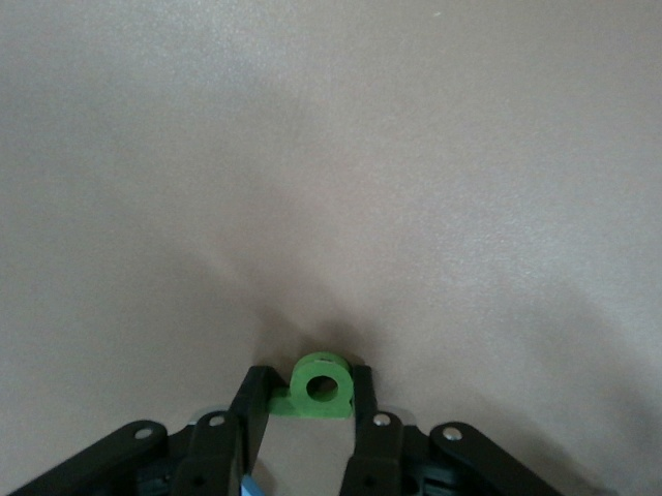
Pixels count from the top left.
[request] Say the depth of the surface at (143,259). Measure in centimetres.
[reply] approx. 14.6 cm
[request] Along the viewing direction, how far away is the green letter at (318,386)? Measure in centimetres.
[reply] approx. 15.3 cm
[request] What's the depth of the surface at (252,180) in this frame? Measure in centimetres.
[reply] approx. 14.1 cm
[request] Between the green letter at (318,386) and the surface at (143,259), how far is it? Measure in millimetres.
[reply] approx. 80 mm
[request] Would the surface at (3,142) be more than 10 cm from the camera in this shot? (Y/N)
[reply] Y
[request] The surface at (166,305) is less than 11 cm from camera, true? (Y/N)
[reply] N
